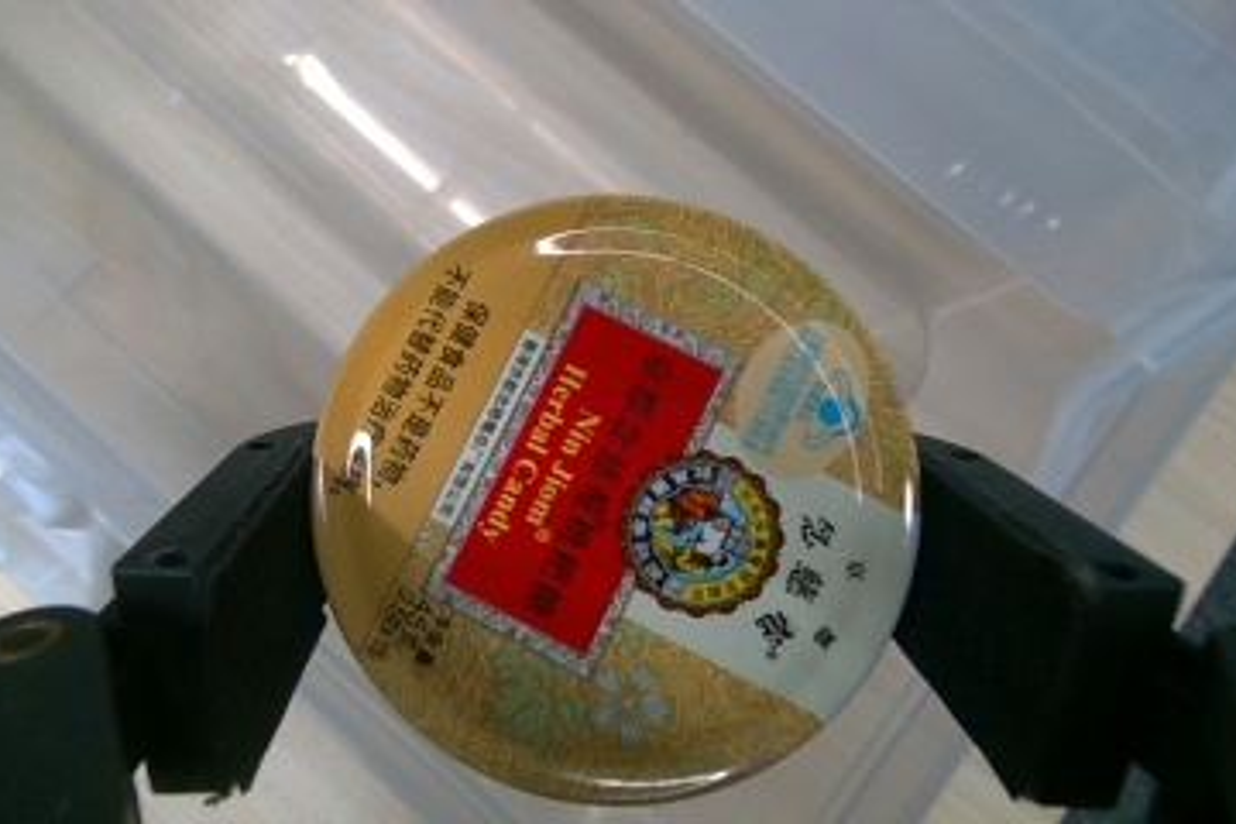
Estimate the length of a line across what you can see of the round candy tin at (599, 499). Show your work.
True span ≈ 6.6 cm
Endpoints: (317, 499), (914, 499)
Span in pixels = 914 − 317 = 597 px
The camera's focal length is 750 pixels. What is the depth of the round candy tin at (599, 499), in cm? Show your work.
Distance = focal length × true span / span in pixels = 750 × 6.6 / 597 = 8.3 cm
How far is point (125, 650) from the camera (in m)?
0.07
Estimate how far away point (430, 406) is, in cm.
8.3
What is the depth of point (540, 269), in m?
0.08
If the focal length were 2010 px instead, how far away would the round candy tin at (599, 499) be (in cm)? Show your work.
Distance = focal length × true span / span in pixels = 2010 × 6.6 / 597 = 22.2 cm
